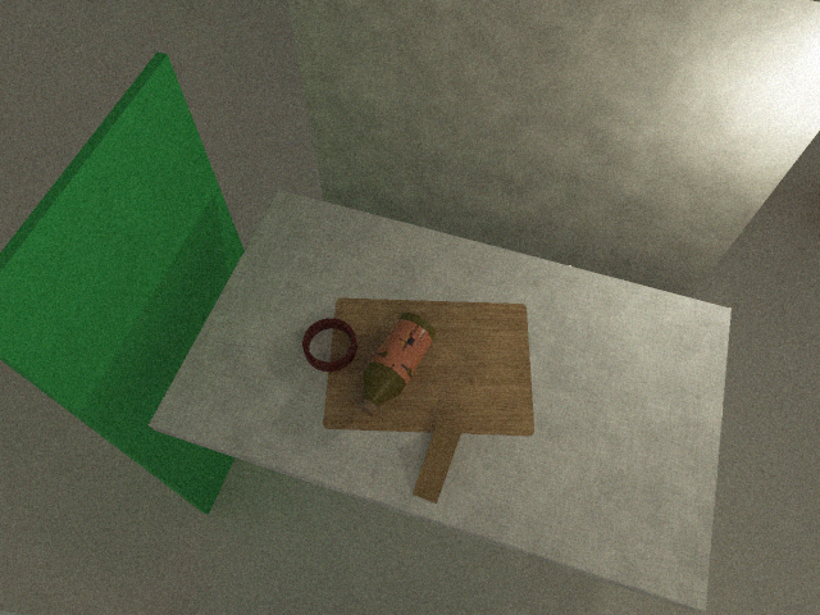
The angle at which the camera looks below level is 60 deg.
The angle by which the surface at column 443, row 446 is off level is 16 deg.
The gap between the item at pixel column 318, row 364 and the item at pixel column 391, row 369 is 40 mm.
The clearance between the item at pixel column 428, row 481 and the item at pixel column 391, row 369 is 75 mm.
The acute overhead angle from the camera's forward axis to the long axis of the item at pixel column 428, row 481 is 20 deg.
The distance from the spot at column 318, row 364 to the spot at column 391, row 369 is 136 mm.
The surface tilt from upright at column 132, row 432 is 0 deg.
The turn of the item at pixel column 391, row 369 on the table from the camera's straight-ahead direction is 29 deg.
